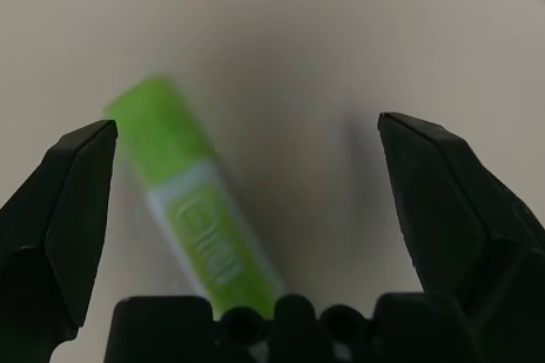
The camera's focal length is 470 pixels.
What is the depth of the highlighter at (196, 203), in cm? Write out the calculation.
Real span ≈ 2.5 cm
Edges: (157, 224), (227, 188)
Apparent span = √((227 - 157)² + (224 - 188)²) = 79 px
Distance from the camera = focal length · real span / apparent span = 470 · 2.5 / 79 = 14.9 cm
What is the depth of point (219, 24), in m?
0.166
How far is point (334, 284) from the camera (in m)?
0.147
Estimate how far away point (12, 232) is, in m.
0.080
